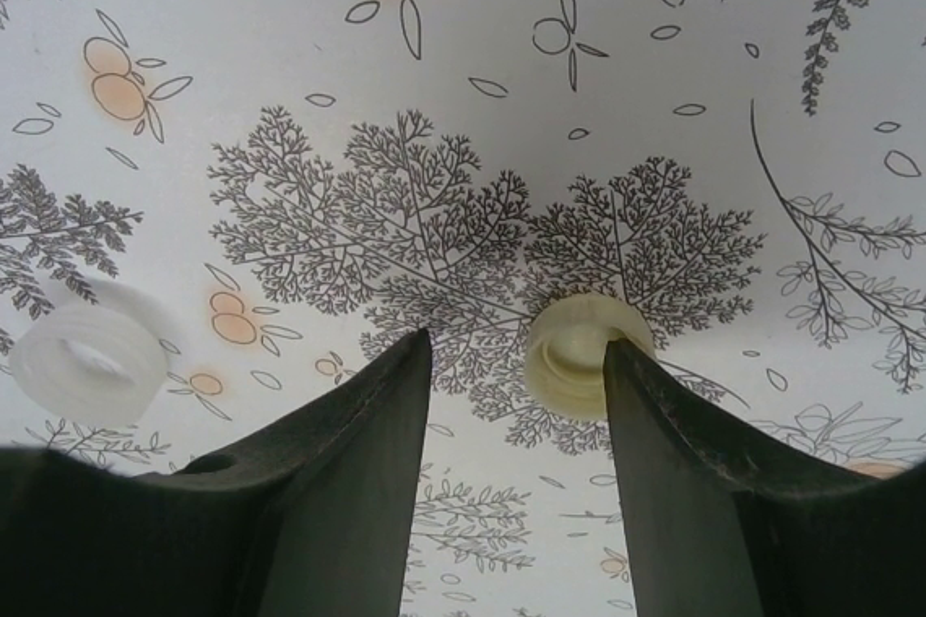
Operator: In this photo, which edge of the white cap at 90,361 faces toward the pale cap at 582,354: right or left?
Robot: Right
Operator: Which way, right or left, would the pale cap at 582,354 travel in the picture if someone kicked it straight away from the white cap at 90,361?
Robot: Right
